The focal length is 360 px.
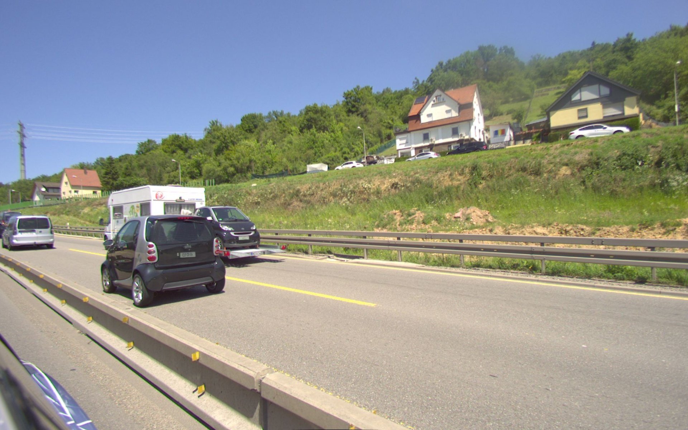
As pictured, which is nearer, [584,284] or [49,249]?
[584,284]

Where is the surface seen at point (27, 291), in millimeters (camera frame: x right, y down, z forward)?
(-6400, 1562, 7344)

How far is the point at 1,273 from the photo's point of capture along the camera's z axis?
1023cm

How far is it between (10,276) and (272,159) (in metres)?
66.5

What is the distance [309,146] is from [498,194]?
2037 inches

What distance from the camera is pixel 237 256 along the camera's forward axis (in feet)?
19.1

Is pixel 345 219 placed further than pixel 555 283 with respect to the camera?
Yes

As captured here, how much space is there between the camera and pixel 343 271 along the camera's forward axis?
32.0 ft

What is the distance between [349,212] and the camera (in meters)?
33.0

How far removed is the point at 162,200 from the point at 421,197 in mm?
21506

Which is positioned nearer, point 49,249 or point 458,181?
point 49,249

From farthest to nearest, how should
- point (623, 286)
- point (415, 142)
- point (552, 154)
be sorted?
point (415, 142), point (552, 154), point (623, 286)

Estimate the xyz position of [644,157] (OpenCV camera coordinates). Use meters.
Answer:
(19.98, -3.57, 23.40)

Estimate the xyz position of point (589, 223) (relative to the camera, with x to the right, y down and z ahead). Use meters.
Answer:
(9.09, 0.32, 12.95)

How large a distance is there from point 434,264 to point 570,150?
82.8ft

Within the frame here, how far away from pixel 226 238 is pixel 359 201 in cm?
2907

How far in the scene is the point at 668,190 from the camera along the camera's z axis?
19.6 meters

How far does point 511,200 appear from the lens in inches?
964

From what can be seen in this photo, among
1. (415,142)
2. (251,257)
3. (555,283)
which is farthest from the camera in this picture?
(415,142)

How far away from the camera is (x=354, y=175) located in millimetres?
41946

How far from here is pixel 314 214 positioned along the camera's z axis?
1368 inches

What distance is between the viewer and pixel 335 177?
41729 millimetres

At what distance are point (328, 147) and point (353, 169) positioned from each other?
88.8 ft
